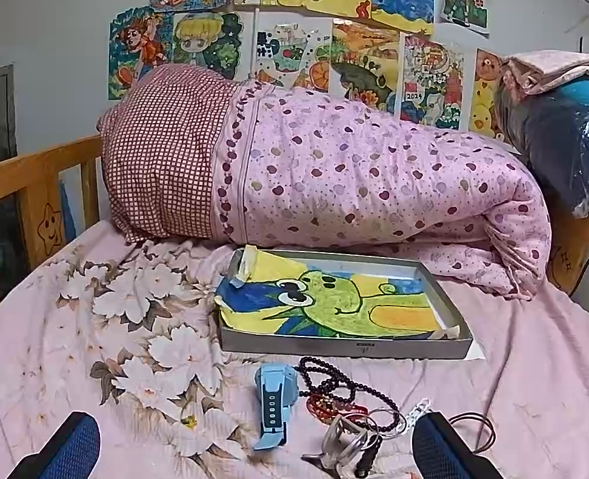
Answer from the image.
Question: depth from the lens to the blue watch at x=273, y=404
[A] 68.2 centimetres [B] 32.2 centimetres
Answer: [B] 32.2 centimetres

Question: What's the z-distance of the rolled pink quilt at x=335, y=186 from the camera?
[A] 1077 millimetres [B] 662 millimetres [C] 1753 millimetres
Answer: [B] 662 millimetres

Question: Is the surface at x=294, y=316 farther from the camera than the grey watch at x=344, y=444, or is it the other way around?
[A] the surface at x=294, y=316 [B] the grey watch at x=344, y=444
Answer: [A] the surface at x=294, y=316

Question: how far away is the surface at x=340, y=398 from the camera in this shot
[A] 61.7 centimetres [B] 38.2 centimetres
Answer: [B] 38.2 centimetres

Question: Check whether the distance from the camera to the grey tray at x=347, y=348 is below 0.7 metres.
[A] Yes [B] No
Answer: [A] Yes

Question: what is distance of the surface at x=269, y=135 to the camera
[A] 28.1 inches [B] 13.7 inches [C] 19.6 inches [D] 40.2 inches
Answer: [A] 28.1 inches

